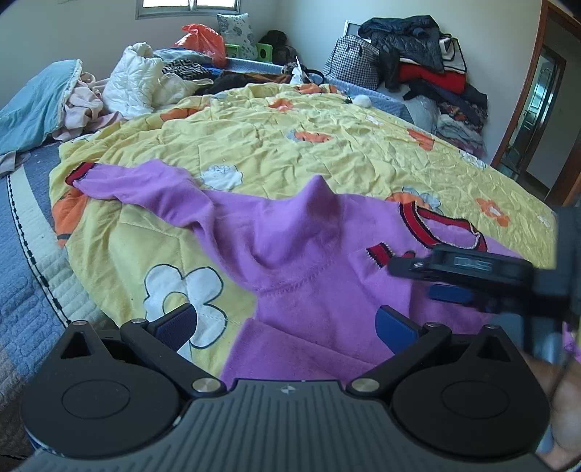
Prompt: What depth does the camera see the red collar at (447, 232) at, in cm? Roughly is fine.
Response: 36

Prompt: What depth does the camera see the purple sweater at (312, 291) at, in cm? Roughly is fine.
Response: 27

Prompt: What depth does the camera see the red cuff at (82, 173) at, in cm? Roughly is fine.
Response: 34

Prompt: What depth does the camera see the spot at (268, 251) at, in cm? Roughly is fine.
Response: 29

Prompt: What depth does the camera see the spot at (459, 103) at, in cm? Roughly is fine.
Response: 153

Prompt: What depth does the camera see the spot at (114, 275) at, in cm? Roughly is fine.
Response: 27

